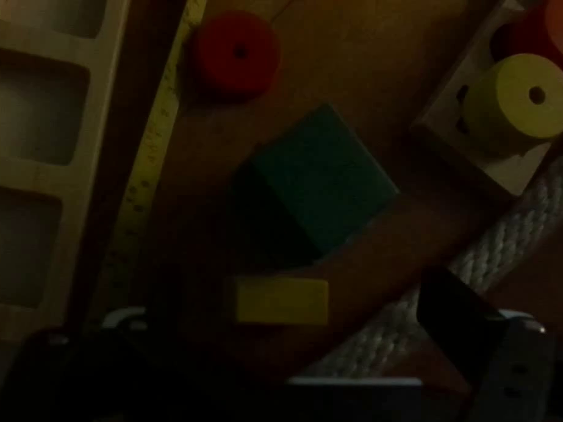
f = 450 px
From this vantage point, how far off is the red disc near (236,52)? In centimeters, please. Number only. 18.6
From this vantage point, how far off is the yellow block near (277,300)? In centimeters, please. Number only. 15.1
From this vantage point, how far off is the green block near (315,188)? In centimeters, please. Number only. 12.2
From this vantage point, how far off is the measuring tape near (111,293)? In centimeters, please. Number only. 16.6
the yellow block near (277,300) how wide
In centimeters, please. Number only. 1.5
